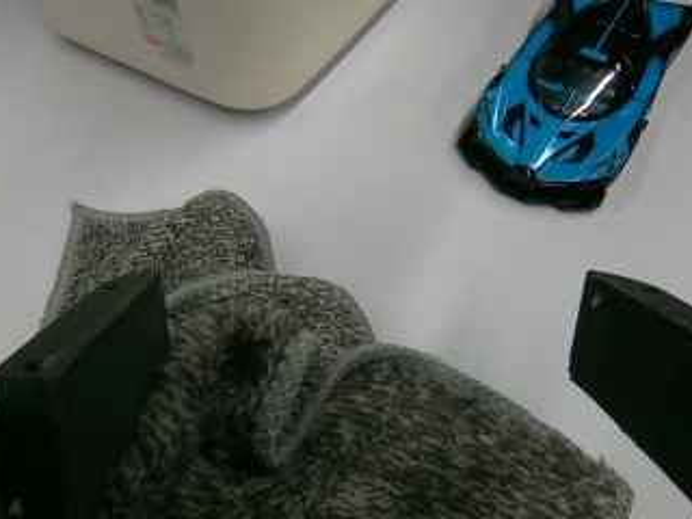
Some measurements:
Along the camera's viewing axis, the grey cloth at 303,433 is 5.1 inches out.
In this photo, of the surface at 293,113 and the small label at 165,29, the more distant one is the surface at 293,113.
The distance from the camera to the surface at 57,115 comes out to 9.1 inches.
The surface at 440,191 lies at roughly 8.3 inches from the camera.
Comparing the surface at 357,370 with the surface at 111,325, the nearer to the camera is the surface at 111,325.
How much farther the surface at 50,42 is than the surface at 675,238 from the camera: 2.3 inches.
